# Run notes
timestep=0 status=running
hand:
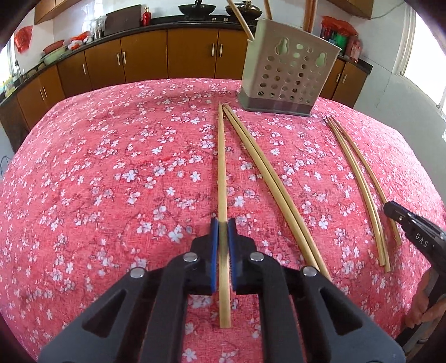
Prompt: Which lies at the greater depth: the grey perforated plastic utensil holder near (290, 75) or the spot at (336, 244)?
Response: Checking the grey perforated plastic utensil holder near (290, 75) against the spot at (336, 244), the farther from the camera turns out to be the grey perforated plastic utensil holder near (290, 75).

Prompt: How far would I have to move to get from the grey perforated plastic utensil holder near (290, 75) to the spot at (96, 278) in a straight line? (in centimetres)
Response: The Euclidean distance from the grey perforated plastic utensil holder near (290, 75) to the spot at (96, 278) measures 31.5 cm.

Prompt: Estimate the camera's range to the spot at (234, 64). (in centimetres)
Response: The distance from the camera to the spot at (234, 64) is 112.1 cm.

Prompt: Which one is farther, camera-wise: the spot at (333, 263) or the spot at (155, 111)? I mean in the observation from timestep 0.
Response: Between the spot at (333, 263) and the spot at (155, 111), the object deeper in the scene is the spot at (155, 111).

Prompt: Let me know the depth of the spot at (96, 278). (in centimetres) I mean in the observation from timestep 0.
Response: The distance from the camera to the spot at (96, 278) comes out to 8.8 cm.

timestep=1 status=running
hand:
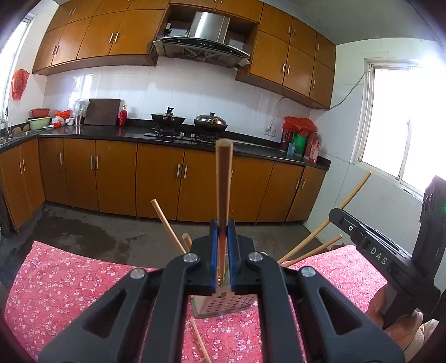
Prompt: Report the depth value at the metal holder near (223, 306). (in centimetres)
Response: The photo places the metal holder near (223, 306) at a depth of 26.5 cm.

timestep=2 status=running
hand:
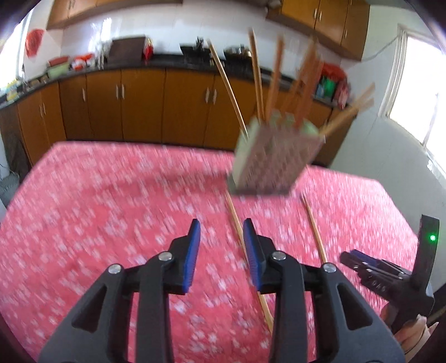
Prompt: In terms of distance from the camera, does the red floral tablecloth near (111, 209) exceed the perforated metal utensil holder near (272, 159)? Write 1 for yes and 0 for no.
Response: 0

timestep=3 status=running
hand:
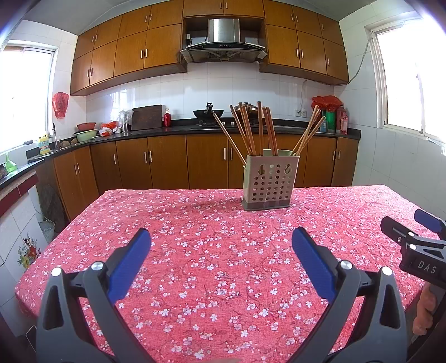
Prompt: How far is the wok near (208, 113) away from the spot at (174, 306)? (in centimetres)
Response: The direct distance between the wok near (208, 113) and the spot at (174, 306) works out to 162.4 cm.

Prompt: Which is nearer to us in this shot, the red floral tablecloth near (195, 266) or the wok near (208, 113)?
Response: Comparing how far the red floral tablecloth near (195, 266) and the wok near (208, 113) are from the camera, the nearer is the red floral tablecloth.

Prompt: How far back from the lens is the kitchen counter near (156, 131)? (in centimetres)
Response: The depth of the kitchen counter near (156, 131) is 154.6 cm.

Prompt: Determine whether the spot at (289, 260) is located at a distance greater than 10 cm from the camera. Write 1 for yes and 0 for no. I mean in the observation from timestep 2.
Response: 0

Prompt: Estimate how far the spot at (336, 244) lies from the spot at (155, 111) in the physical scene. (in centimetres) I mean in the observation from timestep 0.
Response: From the spot at (155, 111) to the spot at (336, 244) it is 27.1 cm.

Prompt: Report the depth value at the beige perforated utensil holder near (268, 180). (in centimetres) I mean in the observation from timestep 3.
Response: The beige perforated utensil holder near (268, 180) has a depth from the camera of 40.3 cm.

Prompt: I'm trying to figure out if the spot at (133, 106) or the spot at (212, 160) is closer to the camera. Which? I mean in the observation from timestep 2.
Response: When the spot at (133, 106) and the spot at (212, 160) are compared by distance to the camera, the closer is the spot at (212, 160).

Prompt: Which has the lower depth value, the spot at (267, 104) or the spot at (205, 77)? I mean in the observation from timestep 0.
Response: Between the spot at (267, 104) and the spot at (205, 77), the one more in the foreground is the spot at (267, 104).

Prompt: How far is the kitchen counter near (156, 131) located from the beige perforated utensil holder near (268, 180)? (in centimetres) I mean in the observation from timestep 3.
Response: The beige perforated utensil holder near (268, 180) lies at a distance from the kitchen counter near (156, 131) of about 145.6 cm.

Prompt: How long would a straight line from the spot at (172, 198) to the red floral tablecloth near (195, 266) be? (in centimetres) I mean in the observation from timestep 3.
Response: Taking depth into account, the spot at (172, 198) and the red floral tablecloth near (195, 266) are 26.9 cm apart.

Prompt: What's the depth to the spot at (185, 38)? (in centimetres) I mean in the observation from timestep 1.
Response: Relative to the camera, the spot at (185, 38) sits at a depth of 100.7 cm.

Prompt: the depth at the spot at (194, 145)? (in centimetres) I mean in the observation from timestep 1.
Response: The z-distance from the camera to the spot at (194, 145) is 129.4 cm.

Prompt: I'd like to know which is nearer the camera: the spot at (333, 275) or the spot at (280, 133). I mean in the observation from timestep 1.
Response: Between the spot at (333, 275) and the spot at (280, 133), the lens is nearest to the spot at (333, 275).

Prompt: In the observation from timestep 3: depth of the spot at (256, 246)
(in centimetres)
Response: The distance between the lens and the spot at (256, 246) is 30.1 cm.

